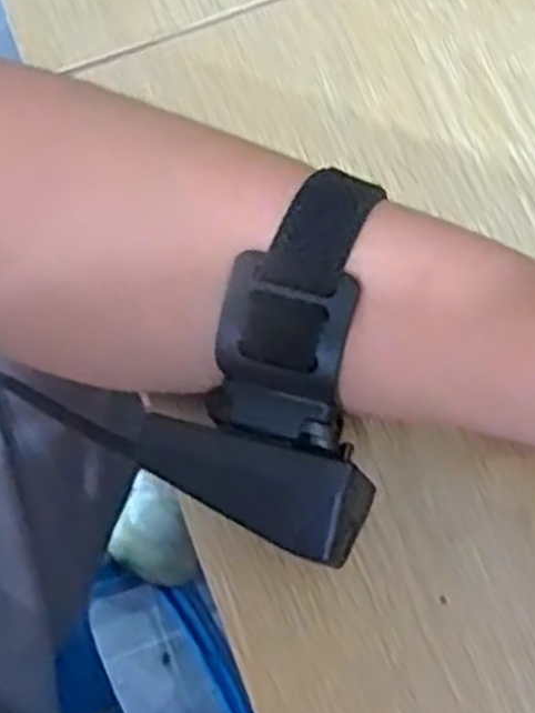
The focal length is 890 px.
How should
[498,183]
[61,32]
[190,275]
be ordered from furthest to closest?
[61,32] → [498,183] → [190,275]

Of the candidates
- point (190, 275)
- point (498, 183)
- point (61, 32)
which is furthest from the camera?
point (61, 32)

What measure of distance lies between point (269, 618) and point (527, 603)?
85mm

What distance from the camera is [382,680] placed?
0.925 ft

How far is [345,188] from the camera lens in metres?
0.26

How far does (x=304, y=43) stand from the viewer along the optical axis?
33.8cm

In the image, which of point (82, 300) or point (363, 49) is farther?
point (363, 49)

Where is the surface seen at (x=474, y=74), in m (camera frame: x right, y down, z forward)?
(0.077, -0.105, 0.327)

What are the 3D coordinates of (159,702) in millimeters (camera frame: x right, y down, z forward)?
(-117, 383, 997)

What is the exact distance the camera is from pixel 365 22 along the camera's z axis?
33.8cm

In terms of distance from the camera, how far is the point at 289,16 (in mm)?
343

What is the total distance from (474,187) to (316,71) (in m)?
0.07

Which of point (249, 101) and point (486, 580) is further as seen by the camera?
point (249, 101)

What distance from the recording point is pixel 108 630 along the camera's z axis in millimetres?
1016

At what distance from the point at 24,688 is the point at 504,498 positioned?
0.983 ft

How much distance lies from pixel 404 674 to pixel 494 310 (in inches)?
5.12

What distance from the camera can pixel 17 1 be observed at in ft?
1.16

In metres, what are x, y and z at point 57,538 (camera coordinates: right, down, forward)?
(-0.109, 0.096, 0.485)

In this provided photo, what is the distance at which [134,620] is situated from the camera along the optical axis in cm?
101.2

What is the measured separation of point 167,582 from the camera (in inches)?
31.94

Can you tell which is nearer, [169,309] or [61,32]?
[169,309]

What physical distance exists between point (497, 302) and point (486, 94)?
132mm
